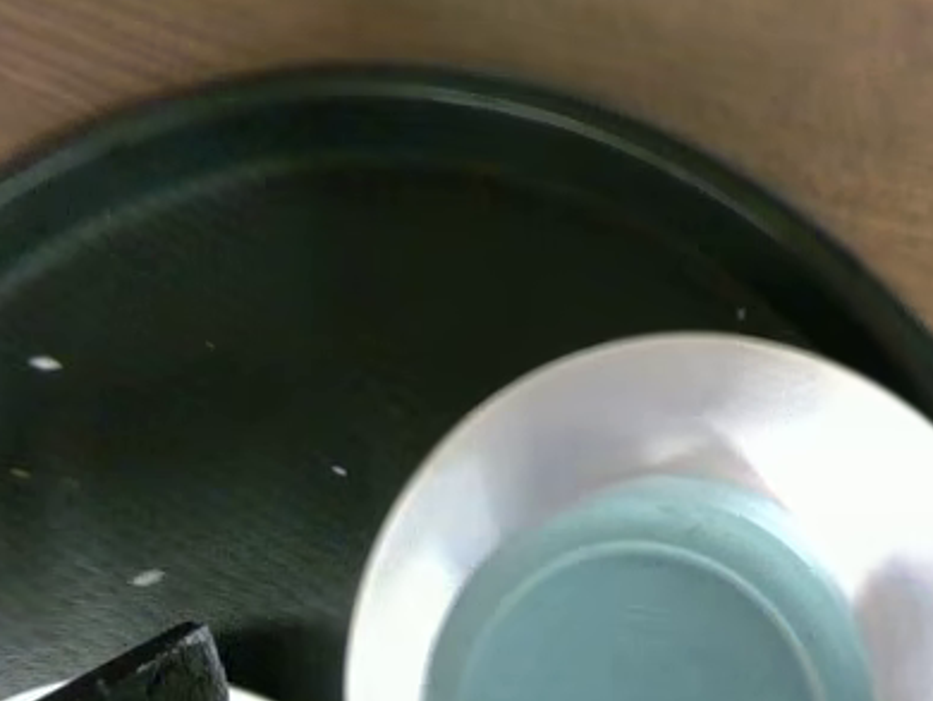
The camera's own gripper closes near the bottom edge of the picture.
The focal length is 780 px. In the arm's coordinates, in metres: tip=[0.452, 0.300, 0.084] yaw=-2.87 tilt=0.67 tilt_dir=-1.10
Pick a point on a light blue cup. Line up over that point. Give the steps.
Light blue cup: at (563, 699)
Spot straight below the gripper: (637, 618)
Gap right in the picture ≈ -0.010 m
Gap up in the picture ≈ -0.012 m
Picture right, in the arm's axes = (cos(yaw), sin(yaw)) = (cos(-2.87), sin(-2.87)) = (-0.963, -0.268)
Picture up, in the arm's axes = (-sin(yaw), cos(yaw)) = (0.268, -0.963)
Move = gap right × picture right + gap up × picture up = -0.010 × (-0.963, -0.268) + (-0.012) × (0.268, -0.963) = (0.006, 0.014) m
Target = tip + move = (0.452, 0.300) + (0.006, 0.014) = (0.458, 0.314) m
Length of the move = √(0.006² + 0.014²) = 0.015 m
Lined up before moving (within 0.02 m)? 0.015 < 0.02, so yes
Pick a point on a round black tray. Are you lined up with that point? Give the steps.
Round black tray: at (159, 360)
Spot straight below the gripper: (637, 618)
Gap right in the picture ≈ -0.133 m
Gap up in the picture ≈ 0.066 m
Picture right, in the arm's axes = (cos(yaw), sin(yaw)) = (cos(-2.87), sin(-2.87)) = (-0.963, -0.268)
Picture up, in the arm's axes = (-sin(yaw), cos(yaw)) = (0.268, -0.963)
Move = gap right × picture right + gap up × picture up = -0.133 × (-0.963, -0.268) + 0.066 × (0.268, -0.963) = (0.146, -0.028) m
Target = tip + move = (0.452, 0.300) + (0.146, -0.028) = (0.598, 0.272) m
Length of the move = √(0.146² + (-0.028)²) = 0.149 m
Lined up (within 0.02 m)? 0.149 ≥ 0.02, so no
